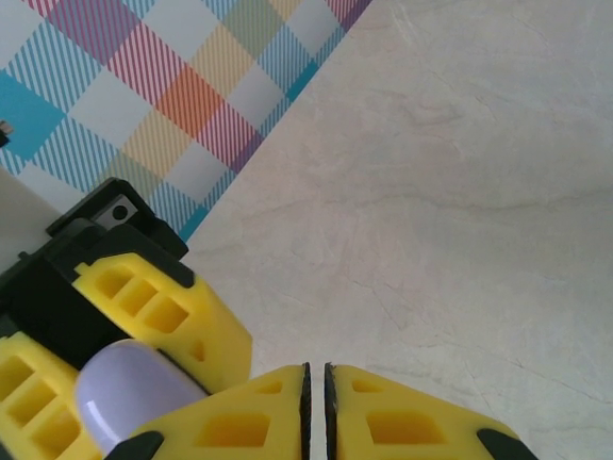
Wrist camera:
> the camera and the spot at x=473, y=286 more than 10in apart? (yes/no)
Yes
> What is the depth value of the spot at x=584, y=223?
14.2in
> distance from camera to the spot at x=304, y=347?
18.6in
